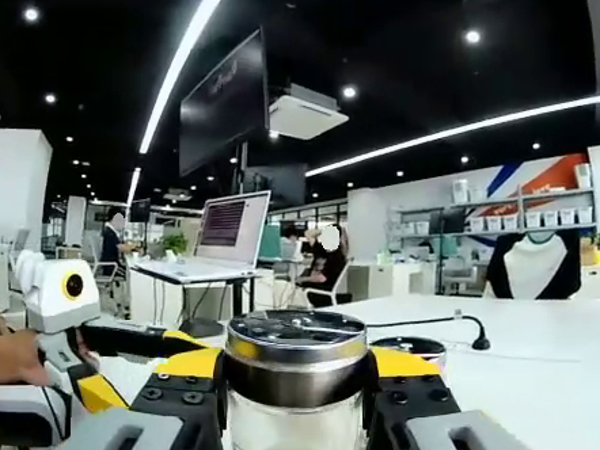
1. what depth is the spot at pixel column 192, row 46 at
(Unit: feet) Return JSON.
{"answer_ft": 6.1}
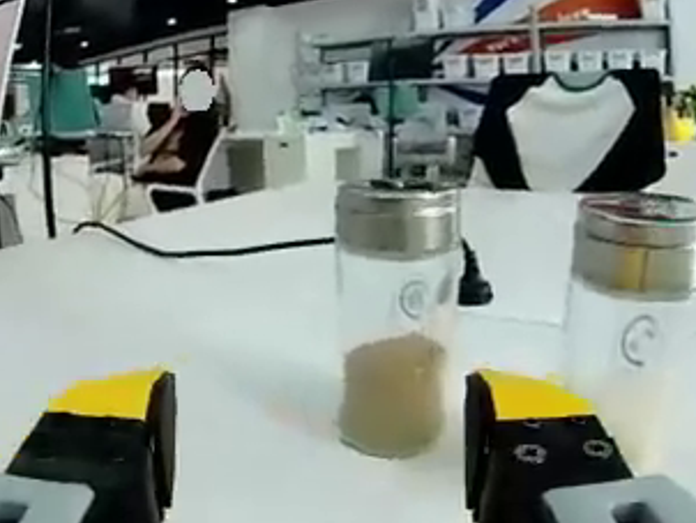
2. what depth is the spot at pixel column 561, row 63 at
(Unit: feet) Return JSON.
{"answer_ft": 13.6}
